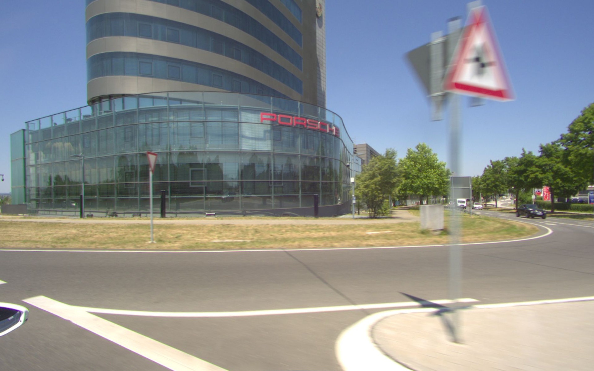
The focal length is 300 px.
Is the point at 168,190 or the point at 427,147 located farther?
the point at 427,147

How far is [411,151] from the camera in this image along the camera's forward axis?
219 feet

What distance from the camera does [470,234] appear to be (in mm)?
14041

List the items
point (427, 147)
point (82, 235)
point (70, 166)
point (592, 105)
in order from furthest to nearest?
point (427, 147) > point (592, 105) > point (70, 166) > point (82, 235)

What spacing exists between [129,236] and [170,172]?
12.4m

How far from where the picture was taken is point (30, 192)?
31.7 metres

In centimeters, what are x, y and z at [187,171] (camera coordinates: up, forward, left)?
(144, 2341, 846)

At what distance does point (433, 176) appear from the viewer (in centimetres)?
6491

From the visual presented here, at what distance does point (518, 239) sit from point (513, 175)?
48340 millimetres

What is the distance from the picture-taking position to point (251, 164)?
80.5ft

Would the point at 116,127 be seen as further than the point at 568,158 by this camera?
No

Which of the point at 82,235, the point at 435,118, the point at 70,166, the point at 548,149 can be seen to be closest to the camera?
the point at 435,118

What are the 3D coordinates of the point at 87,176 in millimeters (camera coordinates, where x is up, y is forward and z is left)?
(1229, 26668, 18450)

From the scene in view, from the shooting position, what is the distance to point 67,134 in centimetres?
2791

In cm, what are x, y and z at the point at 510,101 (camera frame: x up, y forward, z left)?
(78, 275, -193)

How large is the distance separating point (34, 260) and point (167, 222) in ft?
35.6

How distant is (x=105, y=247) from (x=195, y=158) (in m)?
15.2

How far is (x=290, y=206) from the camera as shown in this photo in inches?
1023

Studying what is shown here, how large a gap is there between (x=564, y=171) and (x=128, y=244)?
190 feet

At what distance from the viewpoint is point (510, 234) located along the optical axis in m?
14.9

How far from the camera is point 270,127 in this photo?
24370 mm

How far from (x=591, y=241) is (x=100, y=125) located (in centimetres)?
3296

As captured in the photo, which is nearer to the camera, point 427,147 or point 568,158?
point 568,158
